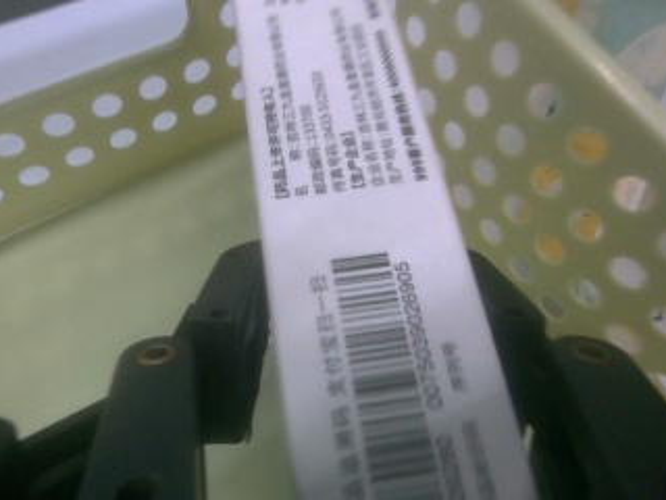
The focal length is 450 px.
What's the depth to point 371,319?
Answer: 0.070 m
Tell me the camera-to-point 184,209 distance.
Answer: 0.164 m
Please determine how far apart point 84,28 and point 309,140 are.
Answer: 0.086 m
